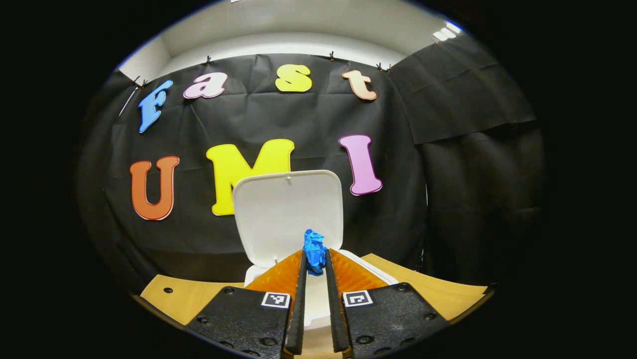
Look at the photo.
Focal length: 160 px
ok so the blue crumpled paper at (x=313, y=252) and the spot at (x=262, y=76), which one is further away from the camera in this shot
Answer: spot at (x=262, y=76)
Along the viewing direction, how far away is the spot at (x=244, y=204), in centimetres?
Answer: 22.5
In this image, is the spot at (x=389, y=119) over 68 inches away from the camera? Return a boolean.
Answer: False
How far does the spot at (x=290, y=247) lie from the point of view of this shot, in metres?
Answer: 0.256
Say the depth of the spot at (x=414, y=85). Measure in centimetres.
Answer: 65.4
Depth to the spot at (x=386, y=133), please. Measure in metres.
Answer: 0.720
